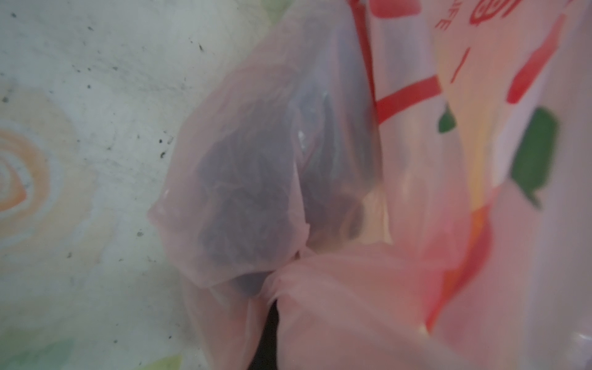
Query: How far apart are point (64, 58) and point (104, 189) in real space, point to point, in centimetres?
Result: 5.6 cm
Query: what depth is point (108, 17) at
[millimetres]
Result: 97 mm
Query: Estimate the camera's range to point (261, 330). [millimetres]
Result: 73 mm
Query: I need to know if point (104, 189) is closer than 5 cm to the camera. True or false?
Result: false
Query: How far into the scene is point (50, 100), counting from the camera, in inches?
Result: 3.5 in
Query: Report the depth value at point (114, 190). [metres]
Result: 0.095 m
